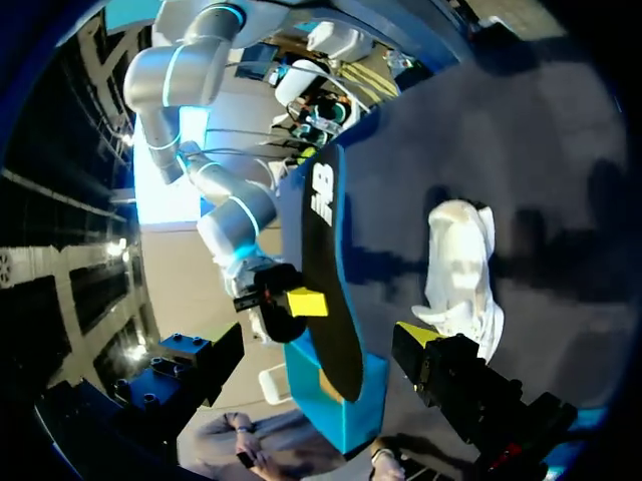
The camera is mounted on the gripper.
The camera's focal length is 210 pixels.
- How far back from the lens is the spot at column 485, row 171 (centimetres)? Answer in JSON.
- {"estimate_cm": 25.4}
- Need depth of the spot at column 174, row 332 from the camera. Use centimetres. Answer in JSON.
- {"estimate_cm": 191.1}
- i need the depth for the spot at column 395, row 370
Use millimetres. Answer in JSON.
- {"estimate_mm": 431}
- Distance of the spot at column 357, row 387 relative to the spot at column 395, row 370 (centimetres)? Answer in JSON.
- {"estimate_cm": 35.4}
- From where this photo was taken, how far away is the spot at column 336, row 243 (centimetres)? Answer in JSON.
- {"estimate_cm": 16.2}
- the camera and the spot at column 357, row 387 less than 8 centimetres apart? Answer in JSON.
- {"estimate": false}
